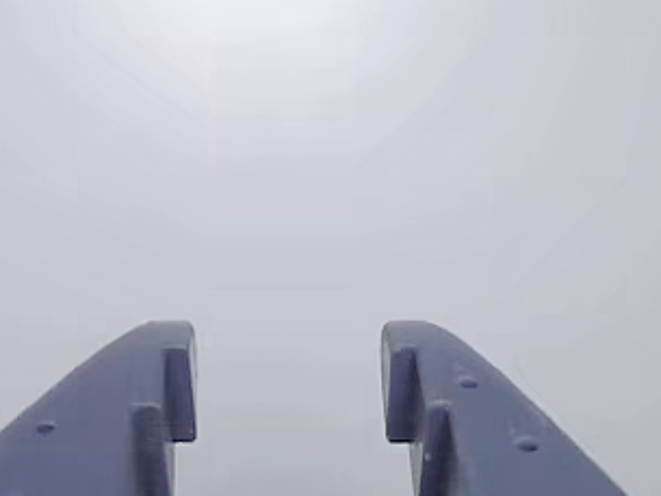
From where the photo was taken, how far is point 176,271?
0.314m

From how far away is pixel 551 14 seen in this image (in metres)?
0.315

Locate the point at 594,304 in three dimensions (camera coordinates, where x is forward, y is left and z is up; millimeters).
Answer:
(317, -72, -16)

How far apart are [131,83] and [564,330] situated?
0.439ft

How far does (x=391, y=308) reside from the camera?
0.315 meters

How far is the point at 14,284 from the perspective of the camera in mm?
314

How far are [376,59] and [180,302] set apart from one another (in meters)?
0.083

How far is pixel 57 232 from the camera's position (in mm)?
313

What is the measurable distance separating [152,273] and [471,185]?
0.287 ft

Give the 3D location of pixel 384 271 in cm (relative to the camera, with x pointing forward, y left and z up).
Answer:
(31.5, -1.4, -0.6)

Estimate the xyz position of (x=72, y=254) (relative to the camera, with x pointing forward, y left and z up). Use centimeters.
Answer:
(31.4, 6.9, -0.2)

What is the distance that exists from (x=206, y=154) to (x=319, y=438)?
8.1 centimetres

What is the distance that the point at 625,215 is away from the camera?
316 mm

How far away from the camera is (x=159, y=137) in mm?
313

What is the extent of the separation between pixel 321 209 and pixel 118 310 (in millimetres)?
61

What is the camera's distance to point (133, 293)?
31.4cm

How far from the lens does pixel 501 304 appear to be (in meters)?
0.316

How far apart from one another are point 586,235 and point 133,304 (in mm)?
123
